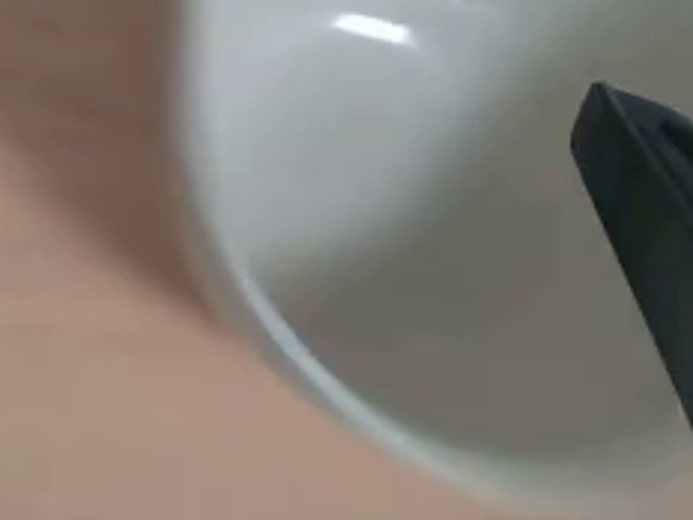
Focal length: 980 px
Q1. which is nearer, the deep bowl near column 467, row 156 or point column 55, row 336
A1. point column 55, row 336

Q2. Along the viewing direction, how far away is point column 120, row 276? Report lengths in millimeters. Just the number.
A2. 198

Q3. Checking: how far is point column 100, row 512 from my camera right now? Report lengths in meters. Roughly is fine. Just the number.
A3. 0.18

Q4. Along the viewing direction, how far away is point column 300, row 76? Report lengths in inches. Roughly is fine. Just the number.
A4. 9

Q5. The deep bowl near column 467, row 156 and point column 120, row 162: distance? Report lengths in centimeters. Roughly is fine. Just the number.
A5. 9

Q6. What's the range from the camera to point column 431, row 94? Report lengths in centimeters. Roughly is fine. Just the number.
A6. 25

